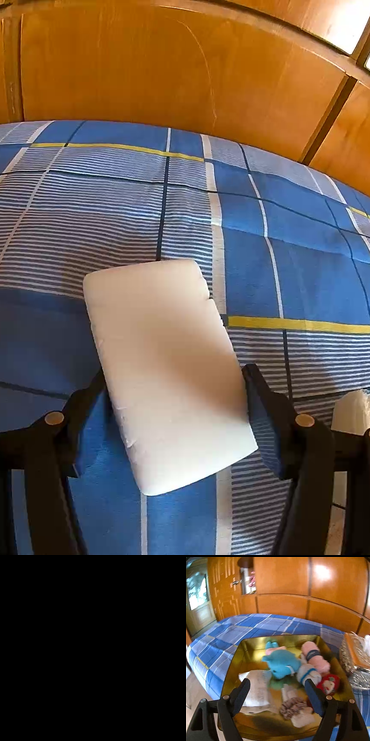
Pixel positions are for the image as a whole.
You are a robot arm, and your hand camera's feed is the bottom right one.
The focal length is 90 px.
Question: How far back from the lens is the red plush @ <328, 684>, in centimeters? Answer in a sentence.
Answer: The red plush @ <328, 684> appears at a camera distance of 15.6 centimeters.

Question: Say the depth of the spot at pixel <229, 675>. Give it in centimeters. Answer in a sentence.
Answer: The camera sees the spot at pixel <229, 675> at a depth of 18.0 centimeters.

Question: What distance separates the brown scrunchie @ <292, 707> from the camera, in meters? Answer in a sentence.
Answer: Along the camera's viewing axis, the brown scrunchie @ <292, 707> is 0.125 meters out.

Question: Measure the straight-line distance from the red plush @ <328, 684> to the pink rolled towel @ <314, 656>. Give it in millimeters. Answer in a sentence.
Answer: The straight-line distance between the red plush @ <328, 684> and the pink rolled towel @ <314, 656> is 92 millimeters.

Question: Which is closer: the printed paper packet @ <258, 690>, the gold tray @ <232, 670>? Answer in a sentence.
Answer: Checking the printed paper packet @ <258, 690> against the gold tray @ <232, 670>, the one with less depth is the printed paper packet.

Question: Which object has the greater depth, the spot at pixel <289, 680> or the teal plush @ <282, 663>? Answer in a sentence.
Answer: Depth comparison of the spot at pixel <289, 680> and the teal plush @ <282, 663>: the farther is the spot at pixel <289, 680>.

